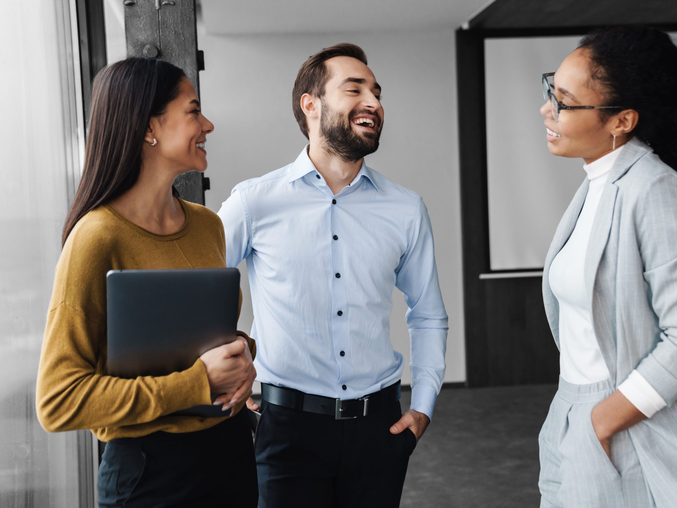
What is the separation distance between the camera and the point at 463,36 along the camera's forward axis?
538 centimetres

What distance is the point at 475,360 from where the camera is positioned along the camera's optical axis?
18.2 feet

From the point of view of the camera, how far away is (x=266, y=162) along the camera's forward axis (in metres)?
5.47

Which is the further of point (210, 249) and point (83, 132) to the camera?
point (83, 132)

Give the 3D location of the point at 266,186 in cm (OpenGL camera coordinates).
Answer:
(-22, 21, -180)

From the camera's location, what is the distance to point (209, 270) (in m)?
1.11

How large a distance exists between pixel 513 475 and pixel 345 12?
376 centimetres

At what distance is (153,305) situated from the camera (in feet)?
3.52

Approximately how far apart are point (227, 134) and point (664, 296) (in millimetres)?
4723

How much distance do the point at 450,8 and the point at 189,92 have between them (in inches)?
163

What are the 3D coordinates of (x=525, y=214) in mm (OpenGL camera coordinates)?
(1739, 363, -5448)

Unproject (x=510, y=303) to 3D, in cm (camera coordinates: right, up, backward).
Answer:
(161, -46, -551)

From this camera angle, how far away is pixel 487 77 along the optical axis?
5.37m

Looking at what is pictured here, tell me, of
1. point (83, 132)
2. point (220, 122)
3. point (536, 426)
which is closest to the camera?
point (83, 132)

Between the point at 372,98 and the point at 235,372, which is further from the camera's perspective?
the point at 372,98

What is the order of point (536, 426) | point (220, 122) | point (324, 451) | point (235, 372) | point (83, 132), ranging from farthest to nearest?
point (220, 122)
point (536, 426)
point (83, 132)
point (324, 451)
point (235, 372)

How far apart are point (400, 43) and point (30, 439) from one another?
4.70 metres

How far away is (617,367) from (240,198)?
1.12 metres

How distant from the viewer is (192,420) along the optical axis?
3.99ft

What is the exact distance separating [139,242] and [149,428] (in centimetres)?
37

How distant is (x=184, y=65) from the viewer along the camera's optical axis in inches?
68.7

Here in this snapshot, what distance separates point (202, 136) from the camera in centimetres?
134
